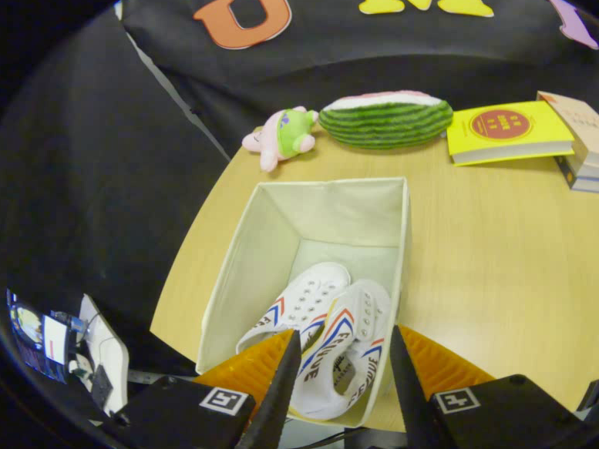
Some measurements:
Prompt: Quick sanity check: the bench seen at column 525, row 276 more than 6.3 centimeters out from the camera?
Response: yes

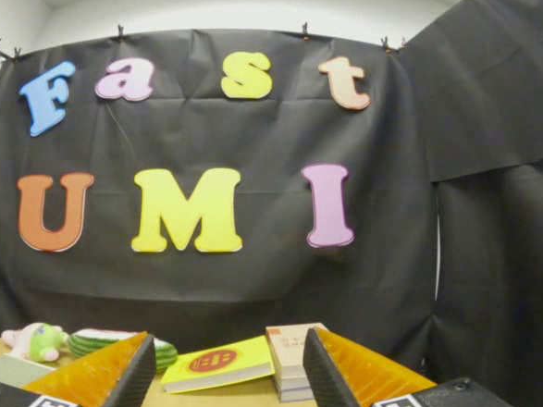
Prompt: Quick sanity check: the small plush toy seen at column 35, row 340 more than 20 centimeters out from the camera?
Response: yes

